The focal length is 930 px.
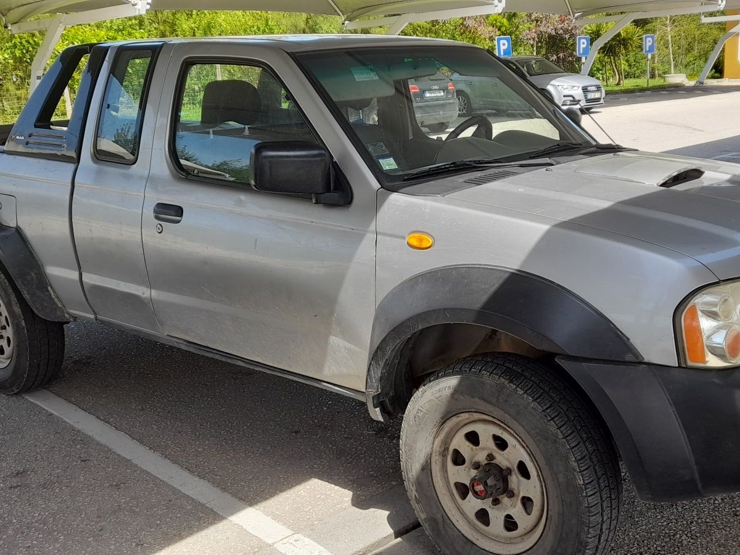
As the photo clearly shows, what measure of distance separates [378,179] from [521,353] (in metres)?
0.80

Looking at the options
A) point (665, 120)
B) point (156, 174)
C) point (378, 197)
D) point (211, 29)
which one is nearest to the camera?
point (378, 197)

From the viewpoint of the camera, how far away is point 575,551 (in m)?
2.83

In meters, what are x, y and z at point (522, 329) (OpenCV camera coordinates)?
(0.46, 0.16, 2.78)

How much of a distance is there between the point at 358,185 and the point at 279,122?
567 millimetres

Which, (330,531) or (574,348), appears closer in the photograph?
(574,348)

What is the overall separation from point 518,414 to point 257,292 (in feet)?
4.10

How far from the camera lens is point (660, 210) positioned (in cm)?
293

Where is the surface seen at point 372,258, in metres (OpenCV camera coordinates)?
(0.01, -0.07, 3.24)

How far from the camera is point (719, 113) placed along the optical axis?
21.9m

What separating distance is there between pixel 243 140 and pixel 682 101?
2563 cm

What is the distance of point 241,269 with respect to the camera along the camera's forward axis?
365 cm

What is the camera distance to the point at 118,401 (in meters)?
4.98

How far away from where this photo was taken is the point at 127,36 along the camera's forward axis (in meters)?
24.5

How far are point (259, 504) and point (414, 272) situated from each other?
1279mm

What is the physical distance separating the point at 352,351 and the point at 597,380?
39.6 inches

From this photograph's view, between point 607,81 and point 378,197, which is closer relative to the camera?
point 378,197

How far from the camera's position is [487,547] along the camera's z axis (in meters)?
3.09

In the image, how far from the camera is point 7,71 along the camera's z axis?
75.0 feet

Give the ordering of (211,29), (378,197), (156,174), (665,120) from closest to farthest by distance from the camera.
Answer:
1. (378,197)
2. (156,174)
3. (665,120)
4. (211,29)

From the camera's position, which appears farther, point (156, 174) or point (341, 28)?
point (341, 28)

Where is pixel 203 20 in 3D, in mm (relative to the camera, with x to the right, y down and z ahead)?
(-4989, -7730, 27808)

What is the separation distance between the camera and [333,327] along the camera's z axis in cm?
341
